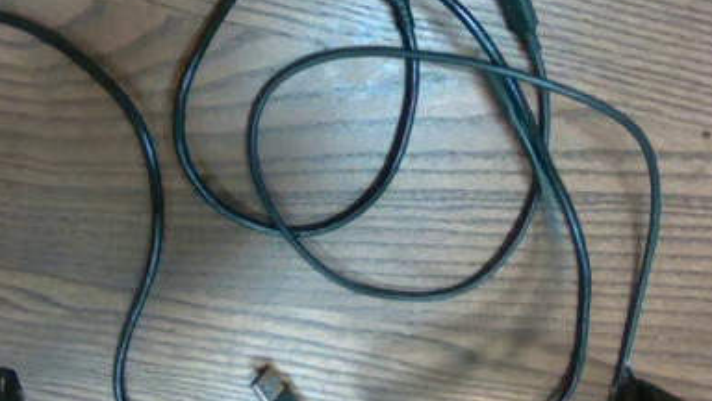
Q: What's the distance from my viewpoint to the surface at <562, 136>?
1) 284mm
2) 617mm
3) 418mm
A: 1
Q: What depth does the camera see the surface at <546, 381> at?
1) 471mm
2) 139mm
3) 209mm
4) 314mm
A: 4
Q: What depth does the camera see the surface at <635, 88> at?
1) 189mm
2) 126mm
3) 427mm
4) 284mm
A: 4
